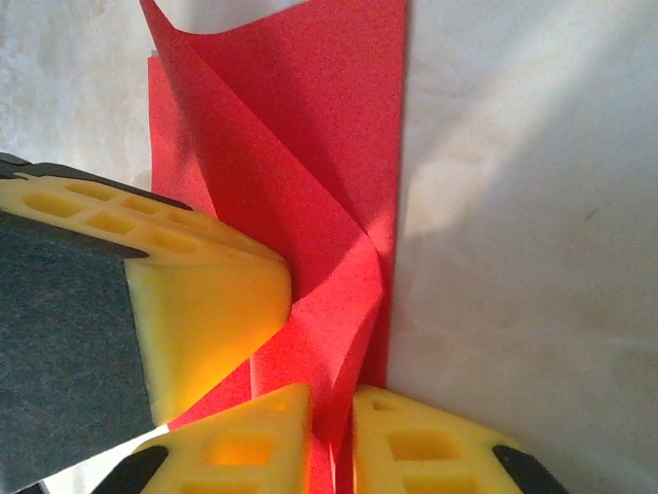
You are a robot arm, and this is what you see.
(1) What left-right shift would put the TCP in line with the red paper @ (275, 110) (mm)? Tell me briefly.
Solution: Best guess: 13 mm left.
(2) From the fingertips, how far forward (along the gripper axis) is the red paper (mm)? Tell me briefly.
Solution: Around 33 mm to go.
